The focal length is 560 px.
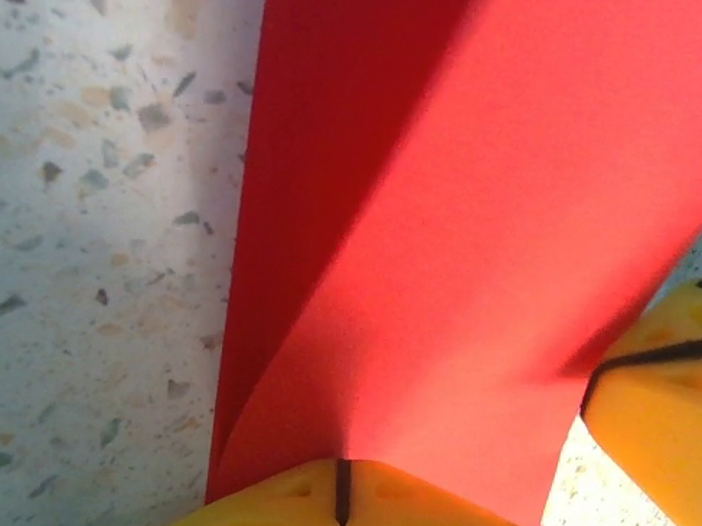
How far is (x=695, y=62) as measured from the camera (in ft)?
0.346

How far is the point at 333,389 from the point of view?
0.084 metres

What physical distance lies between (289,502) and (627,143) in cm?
8.5

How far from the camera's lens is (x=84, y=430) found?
63mm

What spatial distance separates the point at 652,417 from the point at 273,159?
0.083 metres

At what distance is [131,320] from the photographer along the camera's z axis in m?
0.063

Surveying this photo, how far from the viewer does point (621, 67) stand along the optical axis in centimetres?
9.4

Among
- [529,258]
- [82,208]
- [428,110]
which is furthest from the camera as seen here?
[529,258]

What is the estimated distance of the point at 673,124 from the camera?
11.0cm

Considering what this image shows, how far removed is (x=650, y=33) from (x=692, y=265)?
94 millimetres

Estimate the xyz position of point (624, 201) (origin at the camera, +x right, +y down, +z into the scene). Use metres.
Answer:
(0.054, -0.012, 0.111)

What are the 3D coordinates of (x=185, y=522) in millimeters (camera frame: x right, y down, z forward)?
(-21, 32, 67)

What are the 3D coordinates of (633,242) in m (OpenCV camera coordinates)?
(0.060, -0.004, 0.120)

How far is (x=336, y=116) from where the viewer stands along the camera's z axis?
0.068 meters

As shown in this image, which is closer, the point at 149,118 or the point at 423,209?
the point at 149,118

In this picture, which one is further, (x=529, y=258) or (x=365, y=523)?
(x=529, y=258)

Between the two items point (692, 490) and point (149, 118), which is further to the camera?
point (692, 490)

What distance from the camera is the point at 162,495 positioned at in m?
0.072

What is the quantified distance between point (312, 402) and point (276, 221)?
0.029m

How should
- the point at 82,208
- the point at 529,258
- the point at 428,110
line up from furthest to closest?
1. the point at 529,258
2. the point at 428,110
3. the point at 82,208

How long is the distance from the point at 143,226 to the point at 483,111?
0.050 m

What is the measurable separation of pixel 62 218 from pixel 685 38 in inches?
4.11

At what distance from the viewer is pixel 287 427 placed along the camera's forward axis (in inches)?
3.19
